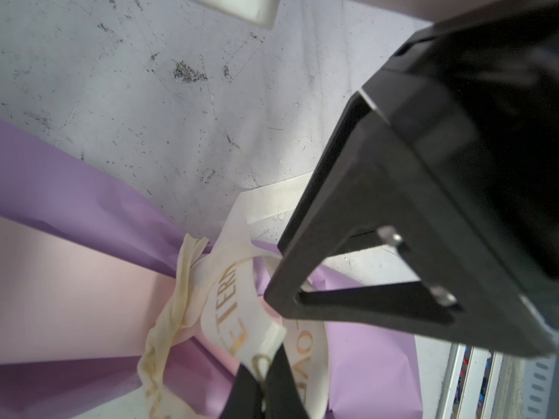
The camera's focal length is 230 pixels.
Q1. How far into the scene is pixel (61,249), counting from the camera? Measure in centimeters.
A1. Somewhere near 8 centimeters.

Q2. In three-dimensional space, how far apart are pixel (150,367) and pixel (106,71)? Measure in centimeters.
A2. approx 20 centimeters

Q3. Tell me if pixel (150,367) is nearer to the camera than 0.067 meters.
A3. nope

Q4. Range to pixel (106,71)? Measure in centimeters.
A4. 18 centimeters, roughly.

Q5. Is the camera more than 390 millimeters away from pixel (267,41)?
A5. nope

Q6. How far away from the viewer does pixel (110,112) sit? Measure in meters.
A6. Roughly 0.18 meters.

